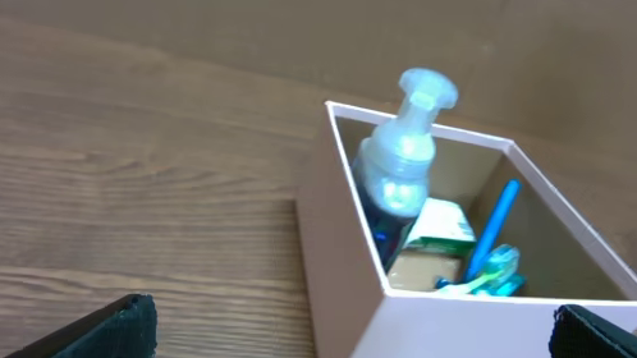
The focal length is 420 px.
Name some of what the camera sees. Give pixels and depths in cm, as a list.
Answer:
- container (453, 338): 21.5 cm

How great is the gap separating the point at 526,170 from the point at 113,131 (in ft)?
1.23

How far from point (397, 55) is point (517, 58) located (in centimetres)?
19.6

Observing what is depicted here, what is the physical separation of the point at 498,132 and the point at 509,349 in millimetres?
510

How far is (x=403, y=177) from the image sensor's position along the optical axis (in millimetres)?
254

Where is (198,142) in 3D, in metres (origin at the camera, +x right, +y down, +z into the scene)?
(-0.116, -0.036, 0.419)

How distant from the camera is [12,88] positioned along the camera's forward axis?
406mm

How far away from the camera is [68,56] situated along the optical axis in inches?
18.91

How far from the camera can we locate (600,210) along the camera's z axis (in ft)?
1.79

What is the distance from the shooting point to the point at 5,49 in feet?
1.51

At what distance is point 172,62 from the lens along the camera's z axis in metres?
0.54

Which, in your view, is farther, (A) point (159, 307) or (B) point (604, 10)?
(B) point (604, 10)

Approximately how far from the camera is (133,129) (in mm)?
407

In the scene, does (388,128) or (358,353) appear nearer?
(358,353)

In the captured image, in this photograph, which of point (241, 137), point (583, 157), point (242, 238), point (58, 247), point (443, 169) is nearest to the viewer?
point (58, 247)

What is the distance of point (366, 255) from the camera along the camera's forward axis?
211mm

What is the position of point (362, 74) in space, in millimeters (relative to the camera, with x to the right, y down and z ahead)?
(67, -155, 613)

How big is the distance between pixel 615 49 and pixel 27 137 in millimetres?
787
